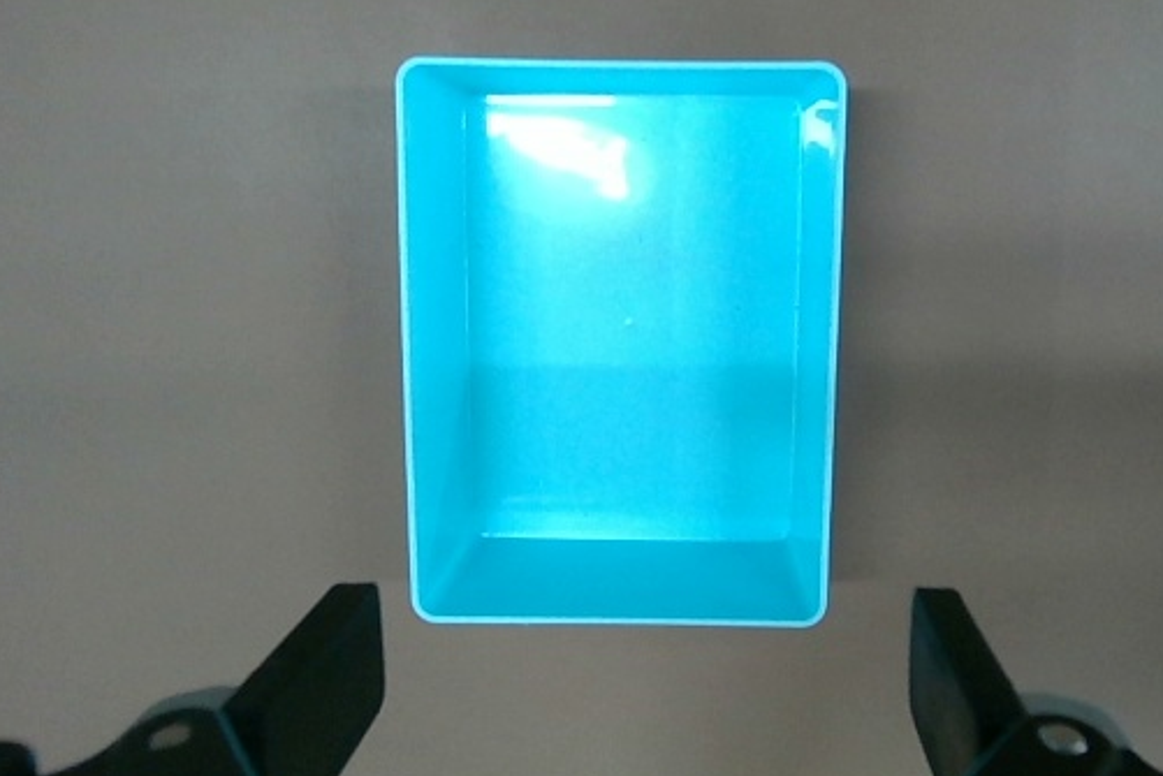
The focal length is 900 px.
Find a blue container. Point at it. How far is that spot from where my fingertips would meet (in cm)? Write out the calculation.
Where the fingertips would meet: at (646, 638), depth: about 16.4 cm
Blue container: at (619, 225), depth: about 59.0 cm
Ahead = object depth - fingertip depth = 59.0 - 16.4 = 42.6 cm
Right of the fingertips: about -4.4 cm
Down from the fingertips: about -11.0 cm
Straight-line distance = sqrt(ahead^2 + right^2 + down^2) = sqrt(42.6^2 + (-4.4)^2 + (-11.0)^2) = 44.2 cm
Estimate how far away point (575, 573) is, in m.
0.58
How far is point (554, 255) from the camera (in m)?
0.59
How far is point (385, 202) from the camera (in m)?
0.59
